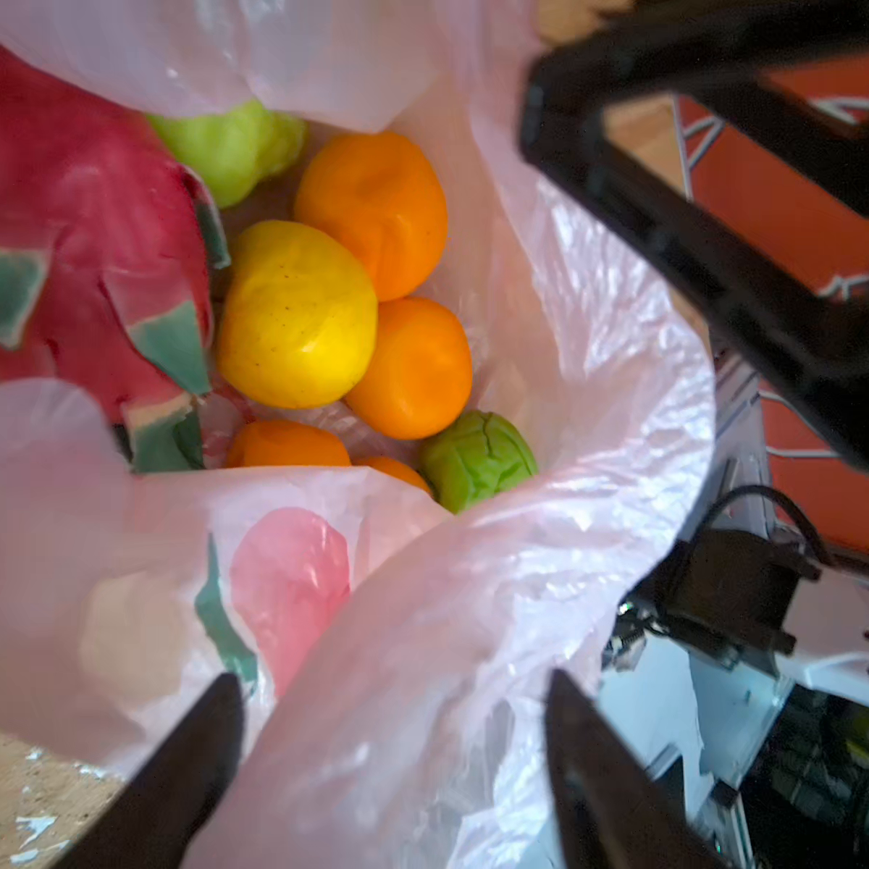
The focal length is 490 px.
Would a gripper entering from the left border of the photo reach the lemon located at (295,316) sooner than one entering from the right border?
Yes.

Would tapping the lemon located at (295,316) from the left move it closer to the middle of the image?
Yes.

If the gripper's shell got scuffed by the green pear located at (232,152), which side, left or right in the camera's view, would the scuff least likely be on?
Right.

